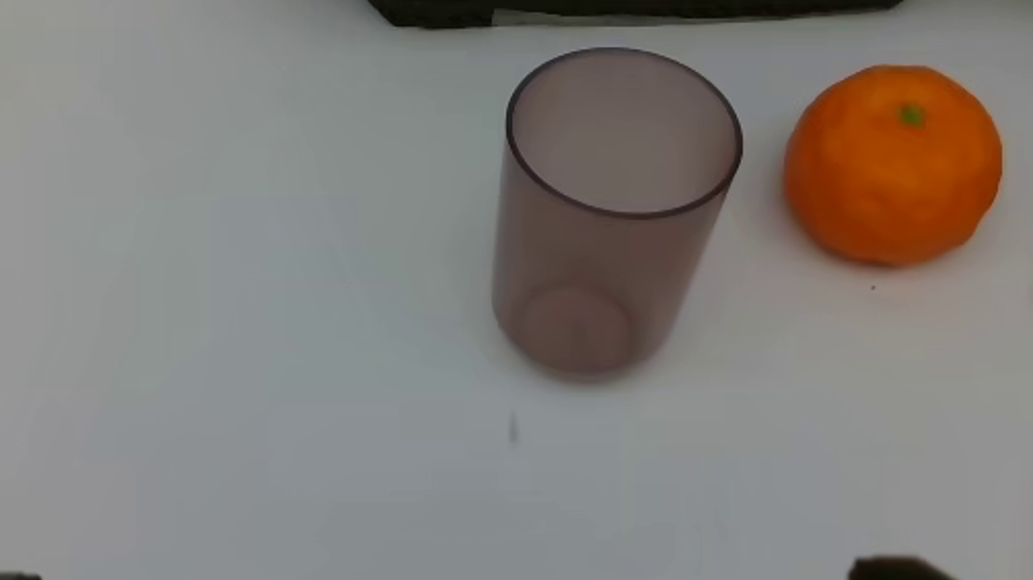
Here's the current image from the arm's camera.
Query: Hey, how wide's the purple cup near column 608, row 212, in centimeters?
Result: About 6.5 centimeters, judging by the image.
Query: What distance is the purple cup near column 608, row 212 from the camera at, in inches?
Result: Its depth is about 13.9 inches.
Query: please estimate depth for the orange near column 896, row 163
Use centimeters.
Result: 43.1 centimeters, roughly.
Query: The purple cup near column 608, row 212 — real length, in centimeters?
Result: Looks like 11.1 centimeters.
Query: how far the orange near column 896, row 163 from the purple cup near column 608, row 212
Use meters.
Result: It's about 0.138 meters.
